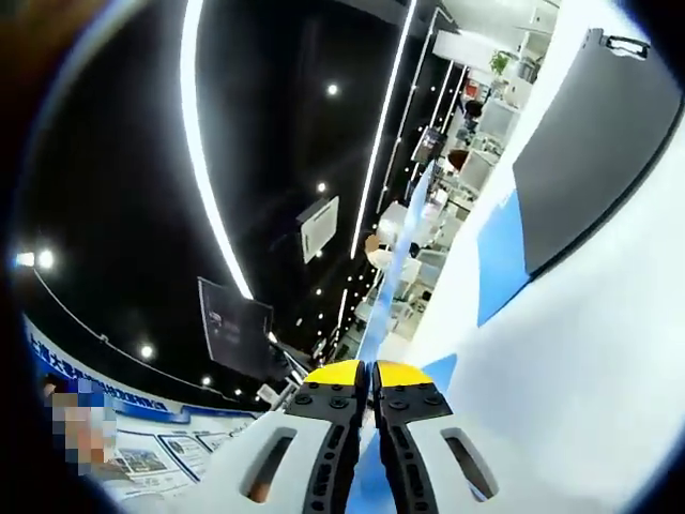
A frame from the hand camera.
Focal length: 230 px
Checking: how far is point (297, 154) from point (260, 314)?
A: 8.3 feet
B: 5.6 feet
A
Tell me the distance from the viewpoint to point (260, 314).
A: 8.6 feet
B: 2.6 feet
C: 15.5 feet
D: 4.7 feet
B
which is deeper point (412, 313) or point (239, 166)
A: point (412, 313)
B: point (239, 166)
A
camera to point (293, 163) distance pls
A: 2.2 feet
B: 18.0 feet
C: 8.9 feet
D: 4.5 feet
C
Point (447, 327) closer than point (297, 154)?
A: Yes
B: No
A
